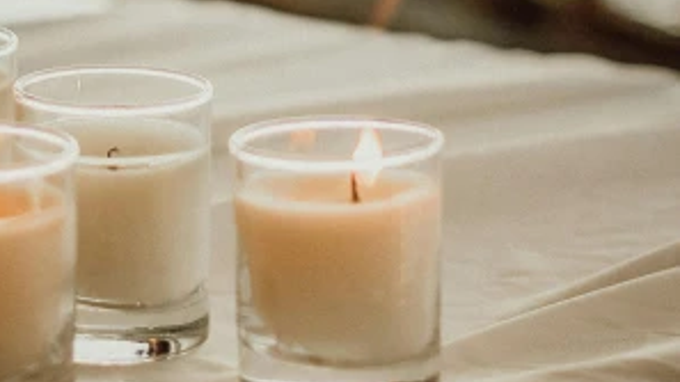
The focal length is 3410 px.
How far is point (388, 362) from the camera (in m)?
0.741
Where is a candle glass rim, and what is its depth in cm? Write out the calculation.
Pixel: (335, 163)
Edge pixels: (230, 147), (445, 140)
Size in pixels = sqrt((445 - 230)^2 + (147 - 140)^2) = 215 px
Actual size: about 4.8 cm
Distance from the camera = focal length * actual size / size in pixels = 3410 * 4.8 / 215 = 76.1 cm
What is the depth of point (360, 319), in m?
0.738
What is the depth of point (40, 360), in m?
0.732
